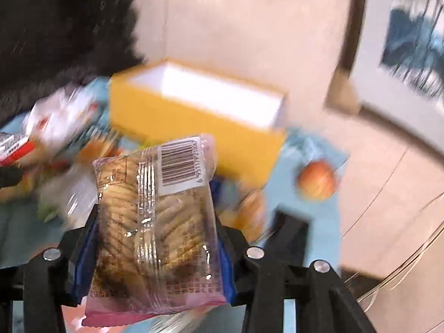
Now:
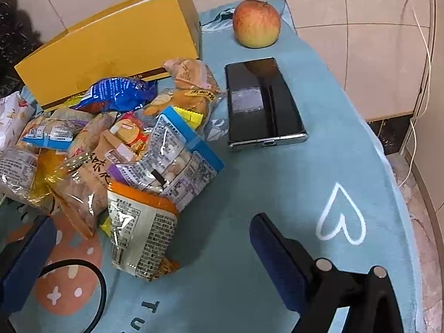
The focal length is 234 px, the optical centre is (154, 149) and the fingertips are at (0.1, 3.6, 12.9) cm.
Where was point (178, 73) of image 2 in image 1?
[246, 197]
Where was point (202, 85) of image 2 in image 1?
[256, 219]
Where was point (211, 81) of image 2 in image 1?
[262, 217]
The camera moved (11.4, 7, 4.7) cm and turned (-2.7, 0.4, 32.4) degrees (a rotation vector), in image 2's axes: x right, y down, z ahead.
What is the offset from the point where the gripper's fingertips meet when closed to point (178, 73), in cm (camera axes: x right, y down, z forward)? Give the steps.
Match in image 1: (246, 197)
Lens distortion: too large to triangulate
Depth ≈ 27.7 cm
Right of the camera ≈ 2.9 cm
Down from the camera ≈ -9.5 cm
From the fingertips = (right, down, depth) − fingertips = (2.9, -9.5, 27.7) − (0.1, 3.6, 12.9) = (2.8, -13.1, 14.8) cm
Between the fingers? no
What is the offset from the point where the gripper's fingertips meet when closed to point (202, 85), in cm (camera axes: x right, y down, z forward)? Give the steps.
Match in image 1: (256, 219)
Lens distortion: too large to triangulate
Depth ≈ 25.8 cm
Right of the camera ≈ 5.4 cm
Down from the camera ≈ -7.4 cm
From the fingertips = (right, down, depth) − fingertips = (5.4, -7.4, 25.8) − (0.1, 3.6, 12.9) = (5.3, -11.0, 12.9) cm
Between the fingers? no
